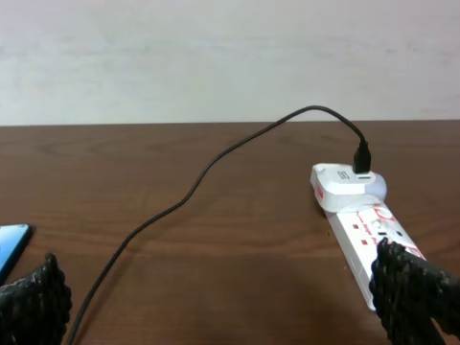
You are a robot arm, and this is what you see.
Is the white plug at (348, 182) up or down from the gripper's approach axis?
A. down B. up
A
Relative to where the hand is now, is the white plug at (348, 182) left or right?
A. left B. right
B
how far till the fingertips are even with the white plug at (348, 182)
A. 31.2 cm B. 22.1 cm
B
